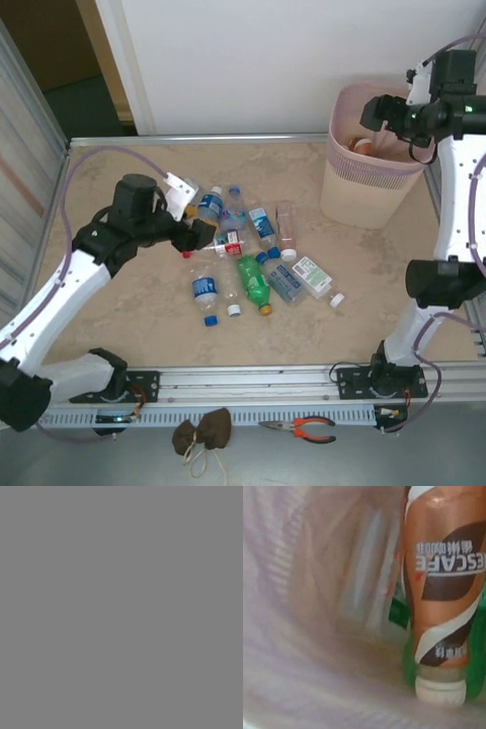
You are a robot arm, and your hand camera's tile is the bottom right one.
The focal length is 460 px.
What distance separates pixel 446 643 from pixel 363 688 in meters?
0.076

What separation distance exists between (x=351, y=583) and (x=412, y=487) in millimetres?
97

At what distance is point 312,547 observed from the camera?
12.13 inches

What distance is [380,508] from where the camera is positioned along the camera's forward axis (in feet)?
1.225

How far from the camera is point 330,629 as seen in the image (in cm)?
32.9

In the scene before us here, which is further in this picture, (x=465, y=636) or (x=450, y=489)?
(x=465, y=636)

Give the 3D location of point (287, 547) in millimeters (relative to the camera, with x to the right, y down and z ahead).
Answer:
(-47, -37, 274)

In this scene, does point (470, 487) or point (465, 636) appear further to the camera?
point (465, 636)

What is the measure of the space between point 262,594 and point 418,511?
4.37 inches

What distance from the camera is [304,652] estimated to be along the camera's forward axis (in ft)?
0.832

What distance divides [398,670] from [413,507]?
130 mm

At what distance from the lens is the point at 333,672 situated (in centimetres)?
25.7

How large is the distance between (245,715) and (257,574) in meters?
0.088

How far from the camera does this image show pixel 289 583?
0.275m

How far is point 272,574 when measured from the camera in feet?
0.833

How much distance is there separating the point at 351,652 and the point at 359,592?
0.155 ft

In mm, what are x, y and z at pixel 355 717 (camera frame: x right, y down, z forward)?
(-5, 46, 205)

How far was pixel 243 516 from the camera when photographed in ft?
0.744

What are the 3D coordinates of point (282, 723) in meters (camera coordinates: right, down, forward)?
(-0.031, 0.043, 0.176)

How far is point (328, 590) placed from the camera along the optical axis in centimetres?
33.8
